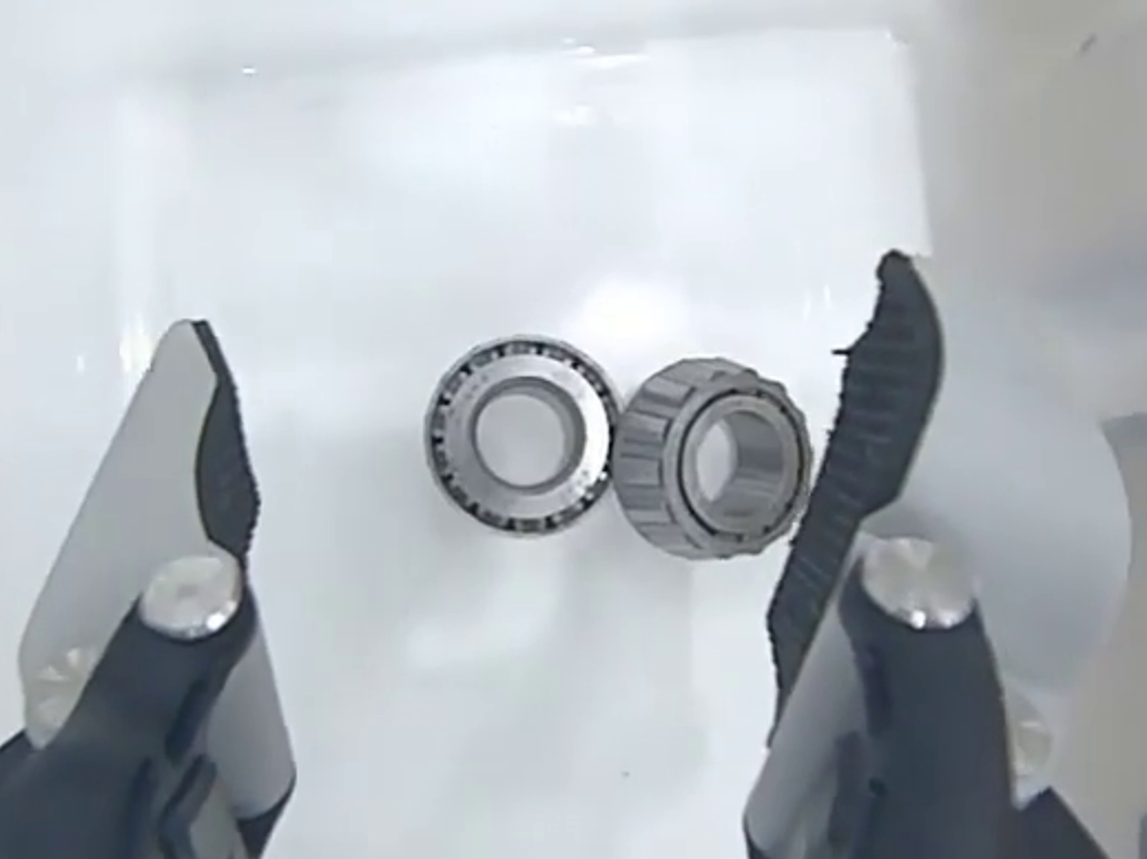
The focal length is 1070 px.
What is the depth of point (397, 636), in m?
0.215
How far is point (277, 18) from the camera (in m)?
0.224
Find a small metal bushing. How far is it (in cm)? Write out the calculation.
Location: (716, 441)
Endpoints: (713, 359), (713, 556)
Span in pixels = 556 - 359 = 197 px
Physical span ~ 3.6 cm
Distance from the camera = focal length * physical span / span in pixels = 1070 * 3.6 / 197 = 19.6 cm
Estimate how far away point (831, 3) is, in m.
0.219
